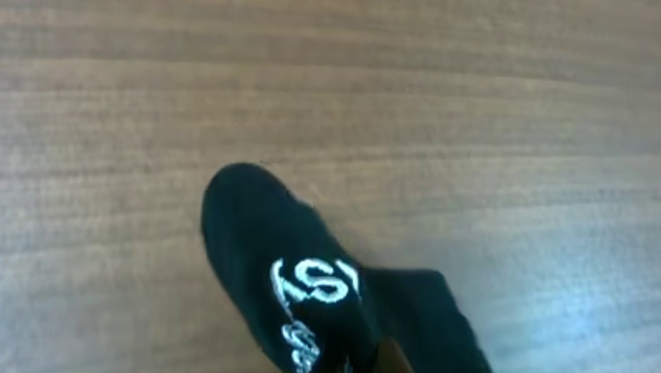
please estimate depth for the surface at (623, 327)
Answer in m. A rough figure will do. about 0.25 meters
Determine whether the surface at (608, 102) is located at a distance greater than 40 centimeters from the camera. nope
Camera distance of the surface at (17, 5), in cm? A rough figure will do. about 21 centimeters
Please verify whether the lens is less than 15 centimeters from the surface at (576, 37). nope
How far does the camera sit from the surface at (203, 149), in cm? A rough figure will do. about 22 centimeters
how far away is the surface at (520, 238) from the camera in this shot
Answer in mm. about 251 millimeters
